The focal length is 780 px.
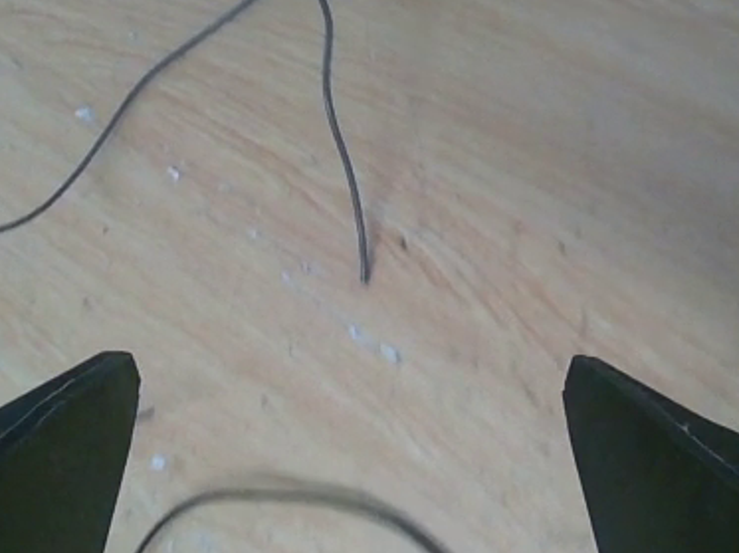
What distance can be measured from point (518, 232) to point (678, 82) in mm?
75

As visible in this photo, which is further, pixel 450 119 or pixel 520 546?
pixel 450 119

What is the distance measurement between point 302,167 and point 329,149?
0.01m

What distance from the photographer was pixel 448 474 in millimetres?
273

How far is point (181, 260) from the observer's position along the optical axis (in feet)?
1.10

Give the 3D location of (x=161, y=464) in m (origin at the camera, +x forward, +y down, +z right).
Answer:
(0.321, 0.078, -0.086)

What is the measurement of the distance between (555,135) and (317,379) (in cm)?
12.7

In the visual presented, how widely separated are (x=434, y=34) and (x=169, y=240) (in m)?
0.14

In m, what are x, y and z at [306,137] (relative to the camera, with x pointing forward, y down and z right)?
(0.323, -0.057, -0.026)

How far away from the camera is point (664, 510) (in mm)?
101

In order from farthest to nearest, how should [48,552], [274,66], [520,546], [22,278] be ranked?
1. [22,278]
2. [274,66]
3. [520,546]
4. [48,552]

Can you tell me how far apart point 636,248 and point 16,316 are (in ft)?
0.92

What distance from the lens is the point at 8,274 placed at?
1.233ft

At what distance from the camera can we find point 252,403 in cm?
31.0

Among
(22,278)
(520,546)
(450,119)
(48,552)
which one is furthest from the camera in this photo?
(22,278)

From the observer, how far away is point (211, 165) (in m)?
0.34

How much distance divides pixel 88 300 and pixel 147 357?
4.5 cm

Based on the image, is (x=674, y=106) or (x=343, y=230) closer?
(x=674, y=106)

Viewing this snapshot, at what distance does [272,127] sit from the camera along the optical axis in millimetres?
331

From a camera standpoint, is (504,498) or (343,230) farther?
(343,230)

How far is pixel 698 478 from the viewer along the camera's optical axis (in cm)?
9.1

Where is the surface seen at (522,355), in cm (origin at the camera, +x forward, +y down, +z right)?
(27.1, 2.8, 5.3)

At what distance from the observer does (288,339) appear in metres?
0.31
